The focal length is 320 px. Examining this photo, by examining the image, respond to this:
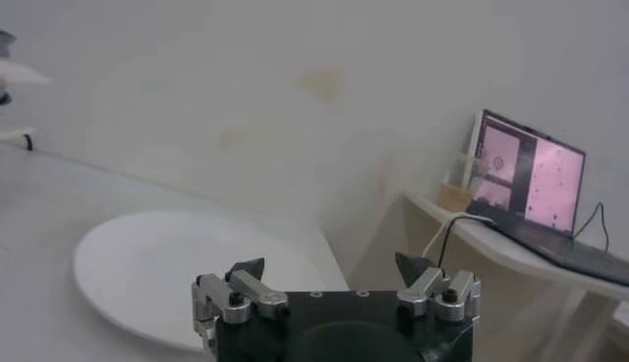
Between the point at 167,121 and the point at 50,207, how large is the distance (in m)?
0.271

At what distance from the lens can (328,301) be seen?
0.160 m

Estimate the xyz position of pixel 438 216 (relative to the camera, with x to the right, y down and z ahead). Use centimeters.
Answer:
(24.2, 5.9, 64.3)

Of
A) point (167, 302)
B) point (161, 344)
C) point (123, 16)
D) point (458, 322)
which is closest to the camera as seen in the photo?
point (458, 322)

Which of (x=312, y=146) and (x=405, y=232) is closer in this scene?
(x=312, y=146)

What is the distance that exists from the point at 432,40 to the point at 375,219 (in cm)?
43.7

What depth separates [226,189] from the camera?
73.1cm

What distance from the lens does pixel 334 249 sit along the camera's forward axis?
2.697ft

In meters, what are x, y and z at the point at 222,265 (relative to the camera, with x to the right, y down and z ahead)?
(-0.139, 0.115, 0.475)

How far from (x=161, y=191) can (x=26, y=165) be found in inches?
8.79

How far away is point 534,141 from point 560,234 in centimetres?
24.5

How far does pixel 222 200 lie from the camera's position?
733mm

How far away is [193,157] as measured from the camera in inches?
27.49

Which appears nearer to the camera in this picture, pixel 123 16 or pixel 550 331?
pixel 123 16

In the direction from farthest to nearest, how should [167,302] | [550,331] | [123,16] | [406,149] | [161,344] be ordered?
[550,331] > [406,149] > [123,16] > [167,302] > [161,344]

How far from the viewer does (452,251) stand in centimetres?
83.3

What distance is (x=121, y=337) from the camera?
30.2 centimetres

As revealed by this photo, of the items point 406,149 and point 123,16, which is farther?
point 406,149

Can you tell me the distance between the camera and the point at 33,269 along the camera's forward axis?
34.7 centimetres

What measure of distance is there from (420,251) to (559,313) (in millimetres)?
543

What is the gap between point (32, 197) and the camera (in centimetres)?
47.8

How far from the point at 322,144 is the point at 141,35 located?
0.423 metres

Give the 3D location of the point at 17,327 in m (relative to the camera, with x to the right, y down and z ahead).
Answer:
(-0.260, 0.121, 0.278)
